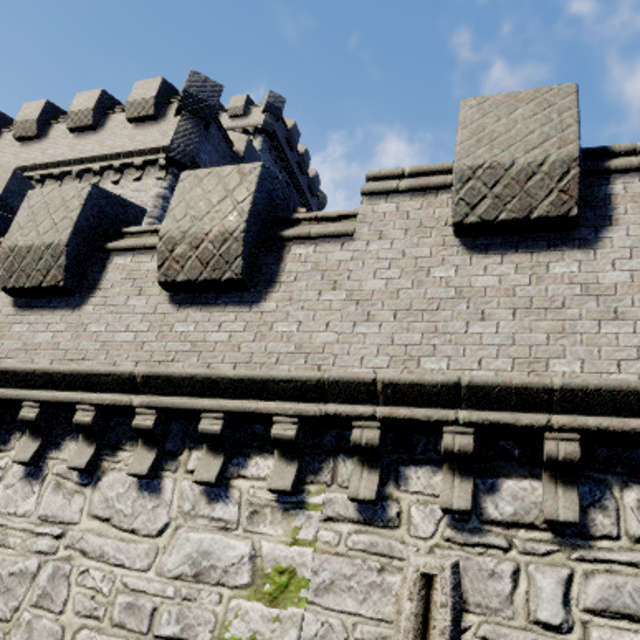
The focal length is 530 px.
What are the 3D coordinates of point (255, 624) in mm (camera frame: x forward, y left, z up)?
(5435, 697, -3295)

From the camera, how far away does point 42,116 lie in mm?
23860

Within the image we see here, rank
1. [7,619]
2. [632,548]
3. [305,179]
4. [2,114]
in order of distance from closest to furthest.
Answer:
[632,548]
[7,619]
[2,114]
[305,179]

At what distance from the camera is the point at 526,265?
19.8 ft

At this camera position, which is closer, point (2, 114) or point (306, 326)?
point (306, 326)

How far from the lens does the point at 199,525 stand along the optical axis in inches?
246

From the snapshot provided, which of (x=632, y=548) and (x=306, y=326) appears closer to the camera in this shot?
(x=632, y=548)

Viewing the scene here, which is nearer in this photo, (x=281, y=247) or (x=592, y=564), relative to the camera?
(x=592, y=564)

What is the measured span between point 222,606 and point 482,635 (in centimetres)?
280

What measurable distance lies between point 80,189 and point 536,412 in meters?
7.54

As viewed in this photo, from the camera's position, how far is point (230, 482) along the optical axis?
640 centimetres

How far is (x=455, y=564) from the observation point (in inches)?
199

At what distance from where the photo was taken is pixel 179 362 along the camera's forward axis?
697 cm

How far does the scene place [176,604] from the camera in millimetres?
5821

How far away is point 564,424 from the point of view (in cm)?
507

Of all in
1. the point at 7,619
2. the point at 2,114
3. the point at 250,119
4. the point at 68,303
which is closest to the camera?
the point at 7,619

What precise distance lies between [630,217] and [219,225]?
4972 millimetres

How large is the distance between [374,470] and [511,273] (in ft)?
8.90

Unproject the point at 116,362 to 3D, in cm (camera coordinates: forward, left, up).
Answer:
(732, 279, -62)

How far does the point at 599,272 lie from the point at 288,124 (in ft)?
130

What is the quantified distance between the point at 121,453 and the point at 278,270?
329 cm

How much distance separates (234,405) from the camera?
643 centimetres

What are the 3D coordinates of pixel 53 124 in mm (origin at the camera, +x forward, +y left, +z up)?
(23944, 11391, 8232)
